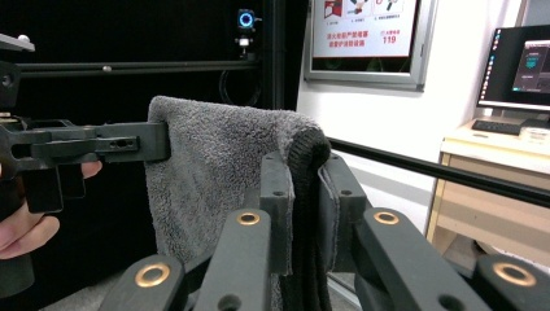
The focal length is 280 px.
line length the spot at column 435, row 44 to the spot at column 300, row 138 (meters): 1.229
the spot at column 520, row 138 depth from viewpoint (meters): 1.070
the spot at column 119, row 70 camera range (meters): 0.945
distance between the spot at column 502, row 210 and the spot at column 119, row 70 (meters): 1.501
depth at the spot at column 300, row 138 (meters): 0.094
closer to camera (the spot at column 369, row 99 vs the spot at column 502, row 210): spot at column 502, row 210
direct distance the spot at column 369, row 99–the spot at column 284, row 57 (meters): 0.443
